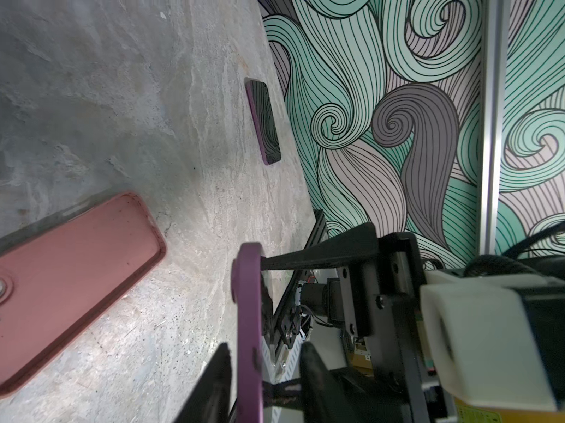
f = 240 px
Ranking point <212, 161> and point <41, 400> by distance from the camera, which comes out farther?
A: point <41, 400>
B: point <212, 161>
B
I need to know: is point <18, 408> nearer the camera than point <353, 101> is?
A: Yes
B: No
A
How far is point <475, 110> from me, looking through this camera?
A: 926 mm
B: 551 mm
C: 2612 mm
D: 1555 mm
B
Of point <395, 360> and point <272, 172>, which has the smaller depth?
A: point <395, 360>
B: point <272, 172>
A
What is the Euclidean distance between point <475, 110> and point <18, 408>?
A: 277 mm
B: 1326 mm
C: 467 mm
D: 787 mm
D
